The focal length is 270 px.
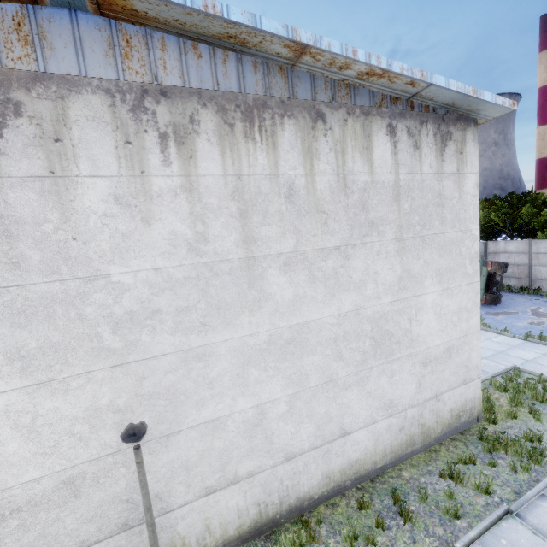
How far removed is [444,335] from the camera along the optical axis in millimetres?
6781

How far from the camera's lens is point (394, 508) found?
5.50m

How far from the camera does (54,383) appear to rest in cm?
382

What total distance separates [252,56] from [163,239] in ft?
11.0

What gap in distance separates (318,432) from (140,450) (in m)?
3.45

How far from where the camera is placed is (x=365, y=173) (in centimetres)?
555

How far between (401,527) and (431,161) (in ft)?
24.6

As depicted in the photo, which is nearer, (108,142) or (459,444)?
(108,142)

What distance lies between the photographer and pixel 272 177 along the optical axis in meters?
4.80

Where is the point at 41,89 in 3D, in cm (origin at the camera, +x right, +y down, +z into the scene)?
(-300, -238, 354)

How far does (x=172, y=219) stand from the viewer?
4238 mm

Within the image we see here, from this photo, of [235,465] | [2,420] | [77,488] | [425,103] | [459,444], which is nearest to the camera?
[2,420]

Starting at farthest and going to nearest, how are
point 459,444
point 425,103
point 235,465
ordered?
1. point 459,444
2. point 425,103
3. point 235,465

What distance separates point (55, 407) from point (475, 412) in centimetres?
954

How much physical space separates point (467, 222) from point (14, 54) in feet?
29.1

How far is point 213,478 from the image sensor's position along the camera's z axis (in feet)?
15.7

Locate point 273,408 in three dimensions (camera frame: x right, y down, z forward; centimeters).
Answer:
(-1, 253, 514)

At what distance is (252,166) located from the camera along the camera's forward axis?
466 centimetres

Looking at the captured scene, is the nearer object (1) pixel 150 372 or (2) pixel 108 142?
(2) pixel 108 142

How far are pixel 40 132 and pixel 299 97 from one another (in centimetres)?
397

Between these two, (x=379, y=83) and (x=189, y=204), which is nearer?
(x=189, y=204)

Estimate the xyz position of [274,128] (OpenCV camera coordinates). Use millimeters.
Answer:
(22, -2520, 4758)

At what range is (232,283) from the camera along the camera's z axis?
4668 mm
